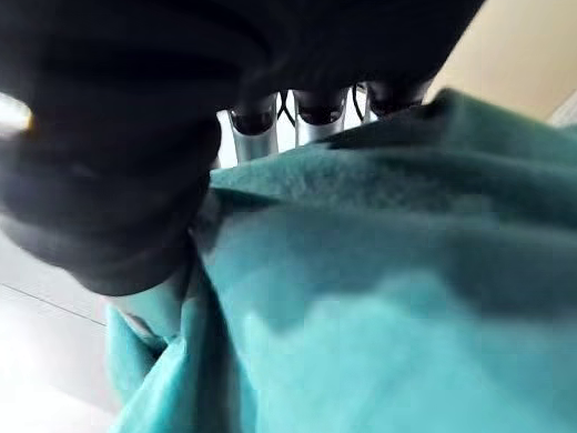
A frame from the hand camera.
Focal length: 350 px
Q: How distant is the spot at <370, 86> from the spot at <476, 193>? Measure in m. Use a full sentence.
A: The direct distance between the spot at <476, 193> and the spot at <370, 86> works out to 0.049 m.
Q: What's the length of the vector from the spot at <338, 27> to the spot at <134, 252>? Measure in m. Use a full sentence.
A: In the real scene, the spot at <338, 27> and the spot at <134, 252> are separated by 0.064 m, point to point.
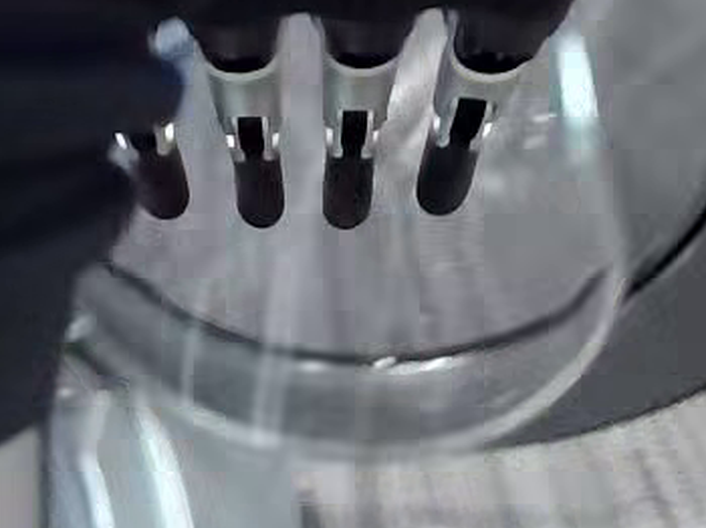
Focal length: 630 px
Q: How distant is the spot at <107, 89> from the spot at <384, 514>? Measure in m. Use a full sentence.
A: The direct distance between the spot at <384, 514> and the spot at <107, 89> works out to 0.556 m.
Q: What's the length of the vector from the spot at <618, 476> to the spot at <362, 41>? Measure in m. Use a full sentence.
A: In the real scene, the spot at <618, 476> and the spot at <362, 41> are separated by 0.477 m, point to point.
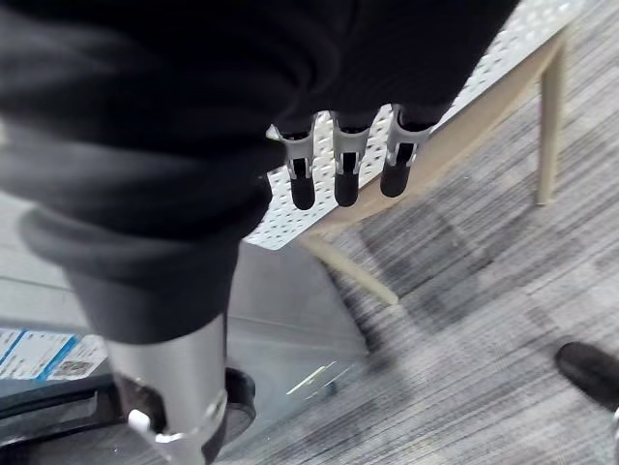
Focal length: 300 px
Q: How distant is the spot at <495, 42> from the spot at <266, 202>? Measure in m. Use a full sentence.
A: The direct distance between the spot at <266, 202> and the spot at <495, 42> works out to 0.235 m.
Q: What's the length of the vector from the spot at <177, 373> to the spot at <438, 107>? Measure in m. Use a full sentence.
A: In the real scene, the spot at <177, 373> and the spot at <438, 107> are separated by 0.110 m, point to point.
